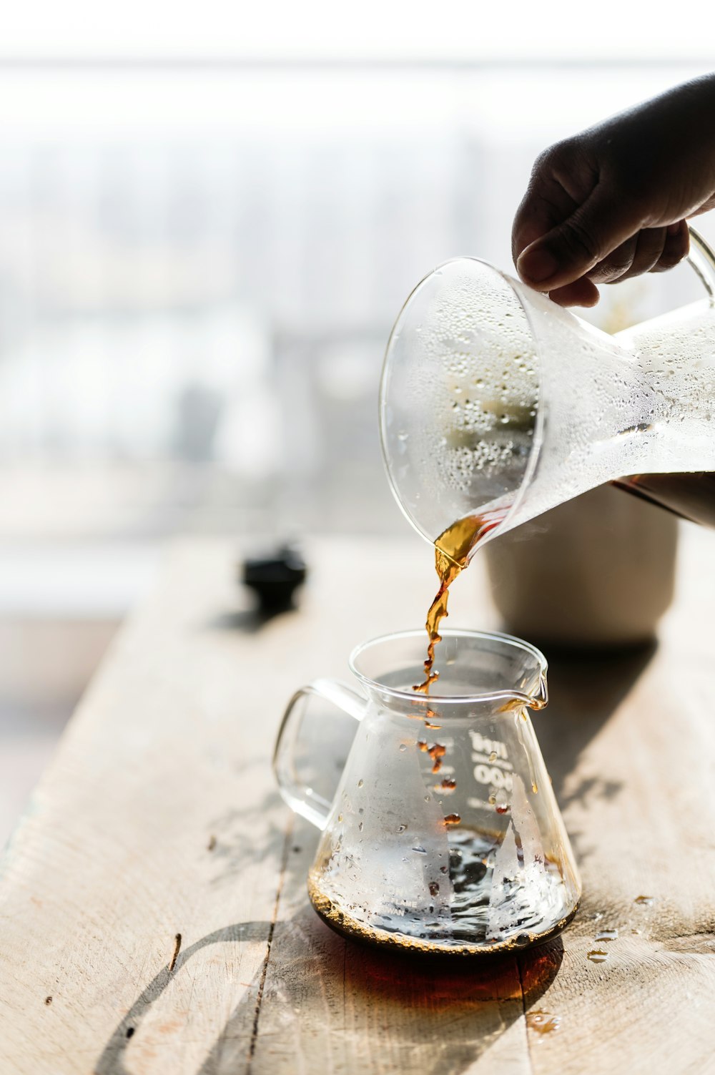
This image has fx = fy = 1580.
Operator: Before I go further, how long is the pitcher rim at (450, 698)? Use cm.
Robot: 7.4 centimeters.
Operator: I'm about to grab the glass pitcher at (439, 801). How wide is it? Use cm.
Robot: 11.9 centimeters.
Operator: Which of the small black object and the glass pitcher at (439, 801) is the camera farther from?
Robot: The small black object.
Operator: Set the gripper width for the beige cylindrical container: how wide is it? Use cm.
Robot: 10.2 centimeters.
